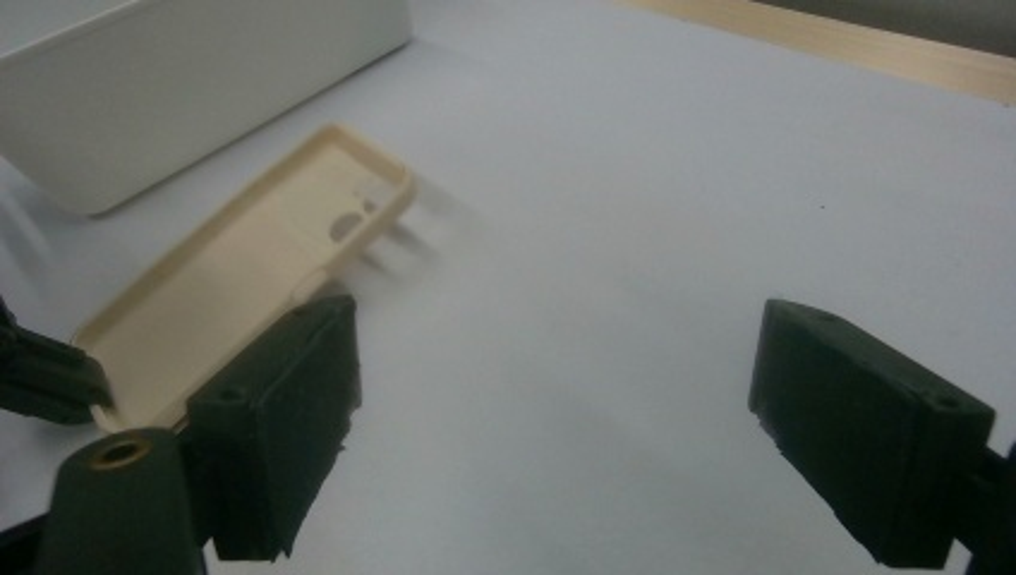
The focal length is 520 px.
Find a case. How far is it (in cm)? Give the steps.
Position in the image: (259, 259)
Edge pixels: (110, 390), (379, 149)
Apparent span = sqrt((379 - 110)**2 + (390 - 149)**2) = 361 px
Physical span ~ 17.5 cm
Depth = focal length * physical span / apparent span = 520 * 17.5 / 361 = 25.2 cm
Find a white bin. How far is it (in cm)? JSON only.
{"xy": [192, 85], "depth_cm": 30.4}
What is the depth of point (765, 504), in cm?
17.6
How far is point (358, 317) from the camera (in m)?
0.244
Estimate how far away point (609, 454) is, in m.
0.192
